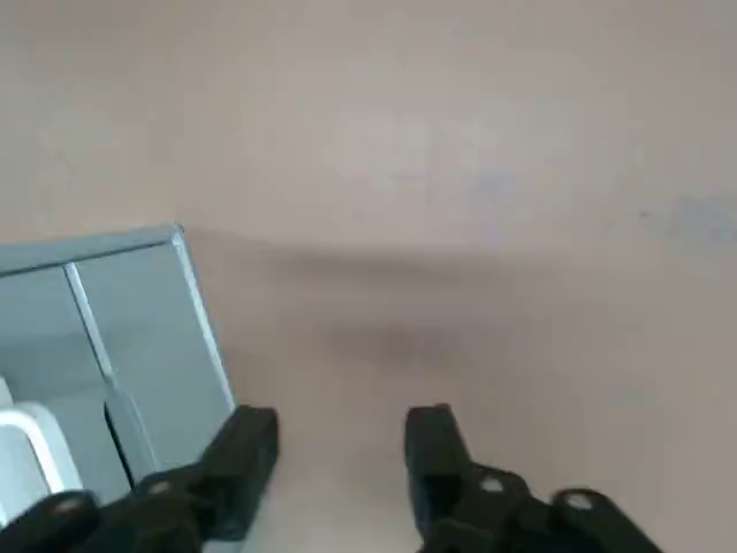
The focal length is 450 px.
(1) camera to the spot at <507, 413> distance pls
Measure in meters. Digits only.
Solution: 0.488
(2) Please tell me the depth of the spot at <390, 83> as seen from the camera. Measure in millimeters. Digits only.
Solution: 440
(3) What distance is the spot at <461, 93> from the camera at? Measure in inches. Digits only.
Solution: 17.2
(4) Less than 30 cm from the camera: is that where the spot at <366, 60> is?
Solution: no
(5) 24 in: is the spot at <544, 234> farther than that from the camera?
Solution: no
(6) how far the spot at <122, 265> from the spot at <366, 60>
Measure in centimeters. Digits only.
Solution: 29.8
